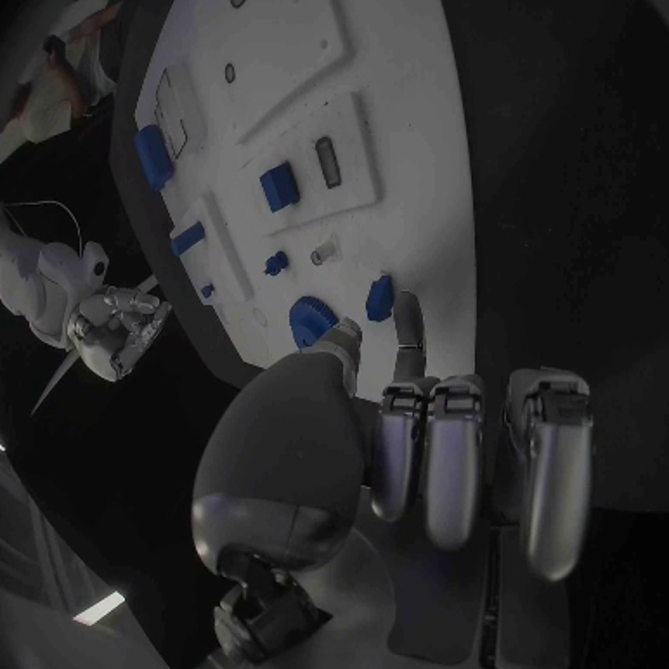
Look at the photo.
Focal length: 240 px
[request] please estimate depth for the surface at <486, 357>
No need to be exact. Tell me briefly.
[reply] Around 146 mm.
[request] Please tell me the depth of the gear at <309, 316> as seen from the camera. No need to be exact. Tell me briefly.
[reply] 215 mm.
[request] Between the peg at <382, 298> and the gear at <309, 316>, what's the distance? No need to be exact. Tell me briefly.
[reply] Close to 87 mm.
